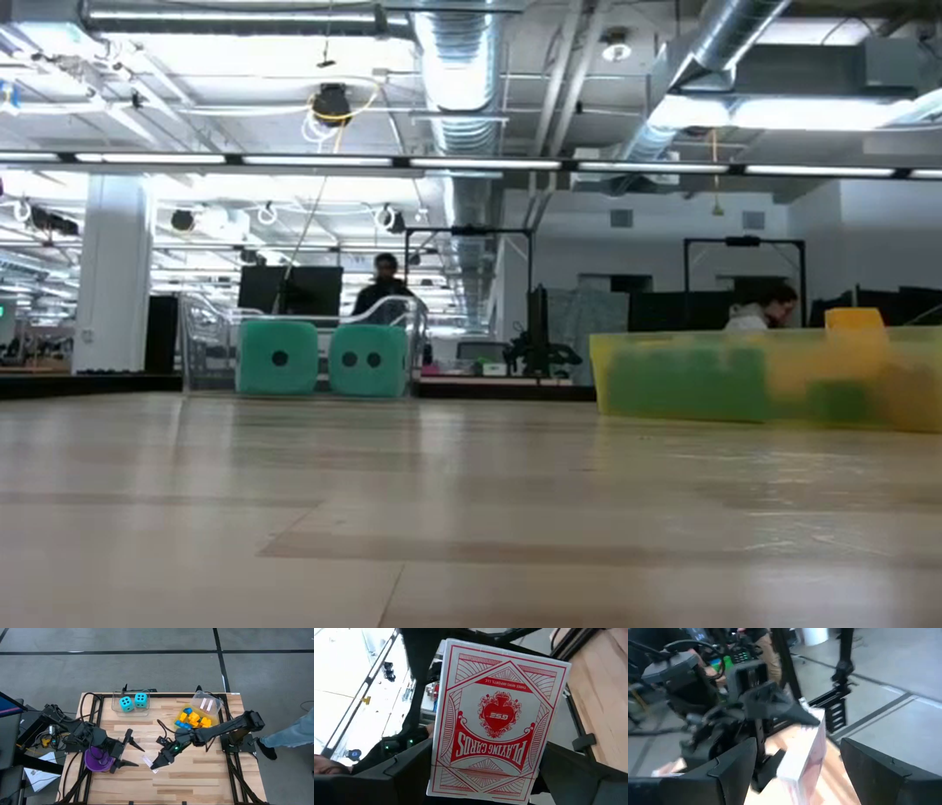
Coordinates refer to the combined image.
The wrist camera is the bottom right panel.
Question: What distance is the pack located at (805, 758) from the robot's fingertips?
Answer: about 2.6cm

